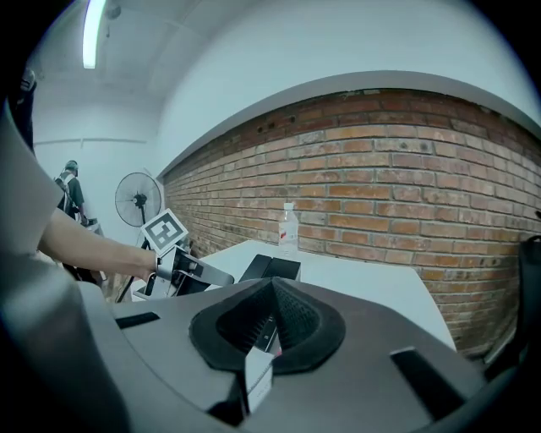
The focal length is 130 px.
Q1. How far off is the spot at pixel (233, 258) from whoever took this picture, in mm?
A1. I'd estimate 514 millimetres.

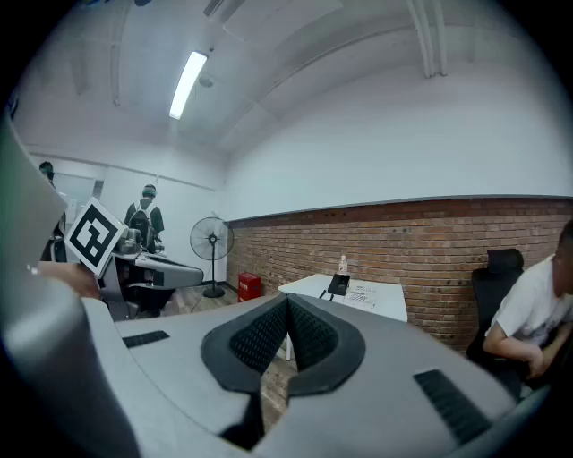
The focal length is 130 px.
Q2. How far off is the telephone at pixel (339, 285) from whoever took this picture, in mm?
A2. I'd estimate 846 millimetres.

